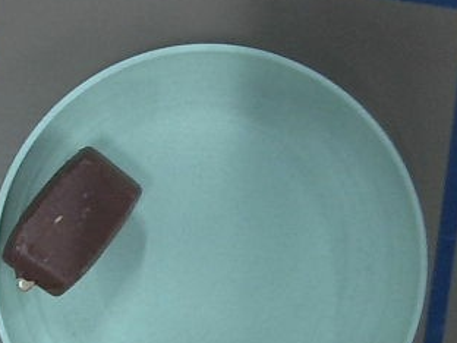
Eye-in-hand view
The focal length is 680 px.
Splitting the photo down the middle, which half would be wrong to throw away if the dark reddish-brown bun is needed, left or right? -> Left.
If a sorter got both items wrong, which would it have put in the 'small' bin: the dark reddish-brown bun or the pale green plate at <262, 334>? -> The pale green plate.
